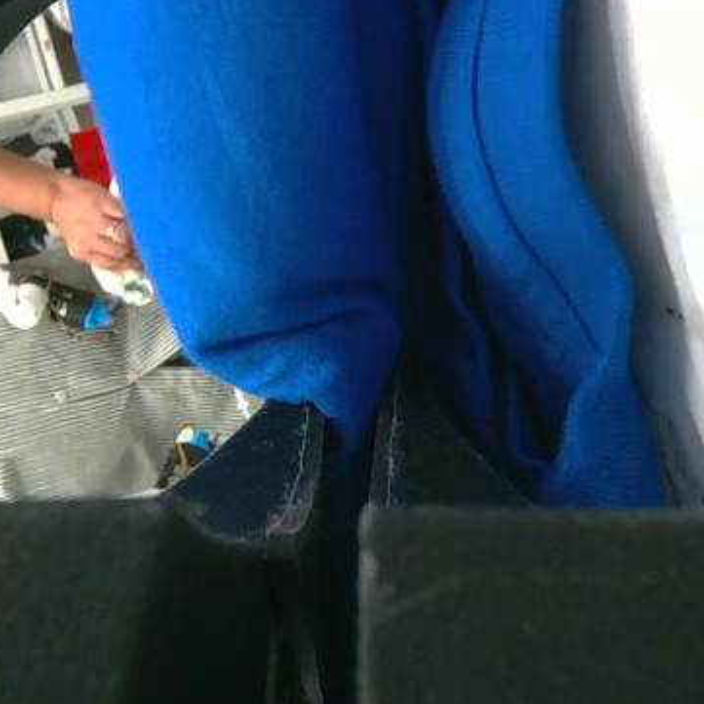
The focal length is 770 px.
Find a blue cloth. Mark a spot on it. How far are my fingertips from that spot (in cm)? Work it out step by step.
Where the fingertips would meet: pixel (365, 365), depth: about 14.9 cm
Blue cloth: pixel (277, 75), depth: about 9.3 cm
Ahead = object depth - fingertip depth = 9.3 - 14.9 = -5.6 cm
Right of the fingertips: about -0.8 cm
Down from the fingertips: about -4.3 cm
Straight-line distance = sqrt(ahead^2 + right^2 + down^2) = sqrt((-5.6)^2 + (-0.8)^2 + (-4.3)^2) = 7.1 cm
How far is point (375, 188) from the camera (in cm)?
10.5
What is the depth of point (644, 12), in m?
0.08
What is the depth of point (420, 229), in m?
0.12
